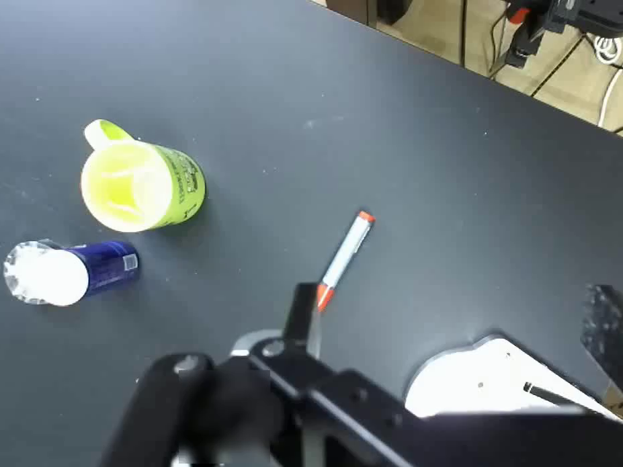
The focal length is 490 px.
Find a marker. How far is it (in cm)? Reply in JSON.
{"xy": [363, 220], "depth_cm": 54.2}
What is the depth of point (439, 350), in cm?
56.7
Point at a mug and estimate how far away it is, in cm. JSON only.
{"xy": [142, 179], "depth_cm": 48.9}
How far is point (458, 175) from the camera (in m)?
0.545
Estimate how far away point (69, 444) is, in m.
0.594
